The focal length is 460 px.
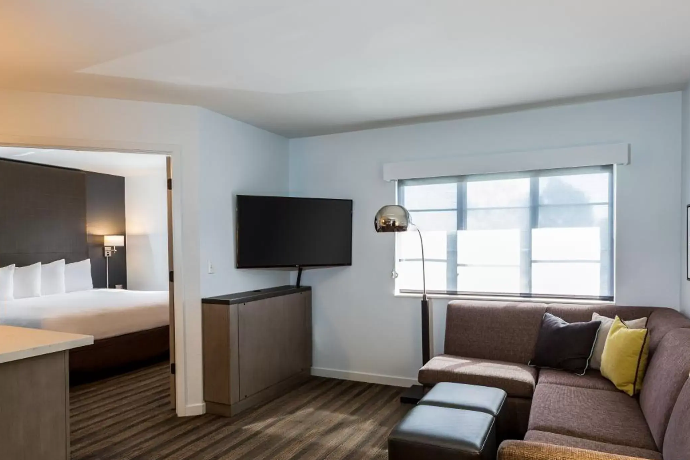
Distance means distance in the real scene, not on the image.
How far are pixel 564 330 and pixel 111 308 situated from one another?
453 cm

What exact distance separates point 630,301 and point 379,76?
2.54 metres

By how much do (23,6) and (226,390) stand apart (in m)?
2.66

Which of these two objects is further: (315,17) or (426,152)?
(426,152)

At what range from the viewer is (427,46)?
2.62 m

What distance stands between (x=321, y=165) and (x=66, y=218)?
4.47 meters

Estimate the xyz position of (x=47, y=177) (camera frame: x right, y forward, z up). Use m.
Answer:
(-4.14, 6.77, 0.71)

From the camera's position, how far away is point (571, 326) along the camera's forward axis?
3.12m

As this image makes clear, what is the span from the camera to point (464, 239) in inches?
163

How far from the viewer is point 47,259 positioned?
673 centimetres

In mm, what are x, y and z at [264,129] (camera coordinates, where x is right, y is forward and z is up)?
(-753, 4502, 932)

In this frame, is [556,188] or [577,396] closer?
[577,396]

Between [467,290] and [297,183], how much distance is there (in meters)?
2.05

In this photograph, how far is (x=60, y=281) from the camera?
6554 mm

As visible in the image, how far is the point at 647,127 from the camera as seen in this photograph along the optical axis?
11.2 feet

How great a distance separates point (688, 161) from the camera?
3.08m

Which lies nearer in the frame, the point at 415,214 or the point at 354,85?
the point at 354,85

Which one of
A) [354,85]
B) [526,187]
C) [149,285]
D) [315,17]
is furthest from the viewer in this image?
[149,285]

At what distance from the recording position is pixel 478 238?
4.07 meters

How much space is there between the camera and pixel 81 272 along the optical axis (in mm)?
6982

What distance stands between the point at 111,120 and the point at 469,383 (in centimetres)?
323

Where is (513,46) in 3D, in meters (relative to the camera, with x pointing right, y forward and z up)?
(0.94, 2.60, 1.01)

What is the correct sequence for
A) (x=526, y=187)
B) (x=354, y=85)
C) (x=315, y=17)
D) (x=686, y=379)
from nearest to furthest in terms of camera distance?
(x=686, y=379) → (x=315, y=17) → (x=354, y=85) → (x=526, y=187)
